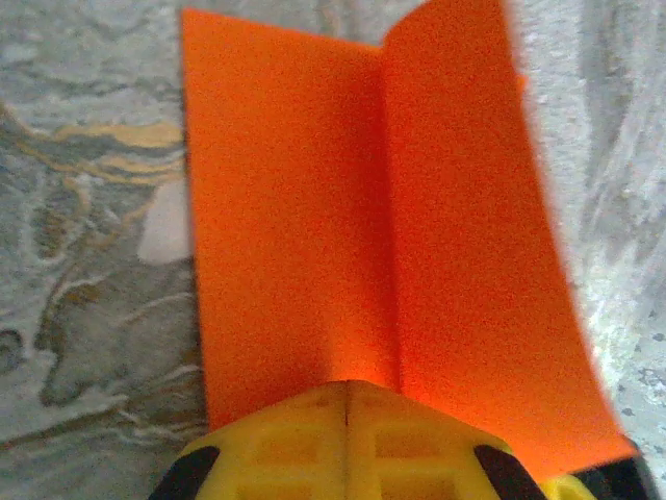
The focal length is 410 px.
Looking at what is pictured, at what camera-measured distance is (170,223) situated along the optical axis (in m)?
0.060

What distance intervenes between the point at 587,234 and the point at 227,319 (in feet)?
0.666

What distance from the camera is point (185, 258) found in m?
0.064

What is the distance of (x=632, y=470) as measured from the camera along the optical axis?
0.161 metres

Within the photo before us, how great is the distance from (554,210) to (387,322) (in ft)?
0.363

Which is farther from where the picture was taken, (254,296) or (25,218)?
(254,296)

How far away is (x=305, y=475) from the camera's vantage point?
0.188ft

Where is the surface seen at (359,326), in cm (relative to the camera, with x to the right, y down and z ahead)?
(0.5, 1.6, 8.9)

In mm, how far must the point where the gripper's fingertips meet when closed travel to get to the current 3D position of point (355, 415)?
21

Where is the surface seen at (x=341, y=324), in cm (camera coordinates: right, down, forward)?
(0.1, 1.5, 8.6)

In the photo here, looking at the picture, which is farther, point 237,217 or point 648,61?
point 648,61

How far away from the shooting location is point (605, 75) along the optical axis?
0.157 m

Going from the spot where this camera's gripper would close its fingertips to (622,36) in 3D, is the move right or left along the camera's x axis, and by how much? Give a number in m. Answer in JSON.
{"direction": "right", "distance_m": 0.109}

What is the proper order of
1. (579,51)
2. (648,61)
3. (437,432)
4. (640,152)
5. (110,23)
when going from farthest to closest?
(640,152), (648,61), (579,51), (437,432), (110,23)

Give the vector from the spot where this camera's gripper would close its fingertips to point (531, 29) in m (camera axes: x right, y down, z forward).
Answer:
(0.052, -0.096, 0.018)

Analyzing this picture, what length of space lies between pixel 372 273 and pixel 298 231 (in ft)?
0.069

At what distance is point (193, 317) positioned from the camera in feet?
0.222

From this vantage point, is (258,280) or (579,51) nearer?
(258,280)

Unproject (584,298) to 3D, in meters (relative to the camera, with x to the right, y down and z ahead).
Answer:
(0.149, 0.029, 0.245)

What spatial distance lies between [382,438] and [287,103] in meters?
0.060

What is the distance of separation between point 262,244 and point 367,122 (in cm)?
3.1

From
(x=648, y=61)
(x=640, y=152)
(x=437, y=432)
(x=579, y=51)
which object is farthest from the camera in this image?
(x=640, y=152)

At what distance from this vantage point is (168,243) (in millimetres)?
61

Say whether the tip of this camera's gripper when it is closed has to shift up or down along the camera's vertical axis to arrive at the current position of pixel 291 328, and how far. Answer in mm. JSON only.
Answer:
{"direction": "up", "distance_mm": 20}

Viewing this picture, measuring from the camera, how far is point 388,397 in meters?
0.082

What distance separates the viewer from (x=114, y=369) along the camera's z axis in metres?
0.061

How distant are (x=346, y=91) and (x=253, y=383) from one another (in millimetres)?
56
